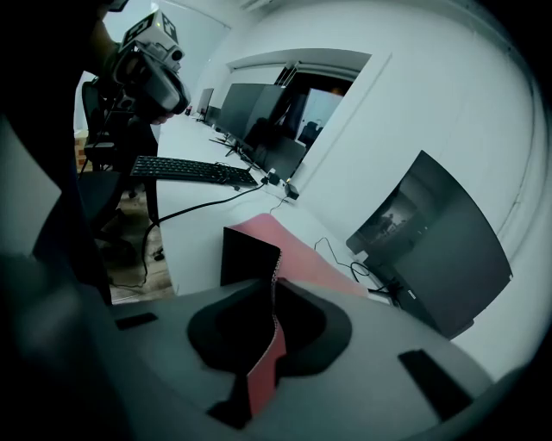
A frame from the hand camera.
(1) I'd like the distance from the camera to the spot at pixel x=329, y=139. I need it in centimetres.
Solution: 61.2 centimeters
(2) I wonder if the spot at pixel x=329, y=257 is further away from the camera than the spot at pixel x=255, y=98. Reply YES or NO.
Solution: NO
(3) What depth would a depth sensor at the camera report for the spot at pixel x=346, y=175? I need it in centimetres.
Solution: 59.8 centimeters
